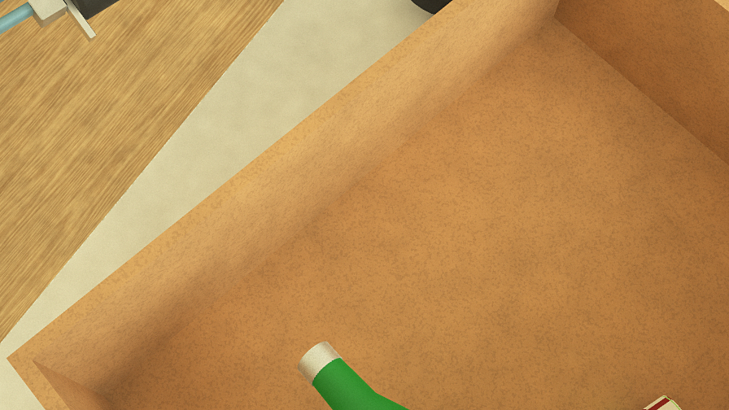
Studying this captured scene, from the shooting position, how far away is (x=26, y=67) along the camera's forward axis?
186.4cm

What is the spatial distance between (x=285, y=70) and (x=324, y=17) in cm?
7.4

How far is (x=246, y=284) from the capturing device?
76.9cm

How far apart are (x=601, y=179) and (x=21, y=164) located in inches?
53.73

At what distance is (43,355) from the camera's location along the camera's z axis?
1.930 feet

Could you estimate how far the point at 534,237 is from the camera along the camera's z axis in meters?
0.784

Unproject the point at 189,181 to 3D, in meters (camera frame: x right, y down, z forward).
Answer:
(-0.169, -0.022, 0.811)

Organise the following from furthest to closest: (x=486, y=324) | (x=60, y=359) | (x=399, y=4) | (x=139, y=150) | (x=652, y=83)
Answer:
(x=139, y=150), (x=399, y=4), (x=652, y=83), (x=486, y=324), (x=60, y=359)

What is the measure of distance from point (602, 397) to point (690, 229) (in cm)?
18.3

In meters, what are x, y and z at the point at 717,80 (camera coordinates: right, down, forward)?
(0.312, -0.110, 0.741)

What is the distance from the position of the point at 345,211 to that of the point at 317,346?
0.671ft

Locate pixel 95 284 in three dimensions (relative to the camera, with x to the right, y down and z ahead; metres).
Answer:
(-0.248, 0.073, 0.774)

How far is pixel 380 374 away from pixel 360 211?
154 millimetres

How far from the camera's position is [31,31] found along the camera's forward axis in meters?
1.898

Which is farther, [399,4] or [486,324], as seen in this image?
[399,4]

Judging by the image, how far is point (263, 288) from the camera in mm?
768

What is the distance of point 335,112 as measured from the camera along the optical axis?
2.118 ft

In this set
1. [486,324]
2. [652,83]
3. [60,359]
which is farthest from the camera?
[652,83]

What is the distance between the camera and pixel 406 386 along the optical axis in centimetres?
73.4

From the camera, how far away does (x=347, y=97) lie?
0.650 metres

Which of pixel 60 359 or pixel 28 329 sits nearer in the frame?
pixel 60 359

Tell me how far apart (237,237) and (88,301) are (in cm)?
13.8

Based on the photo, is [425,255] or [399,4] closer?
[425,255]
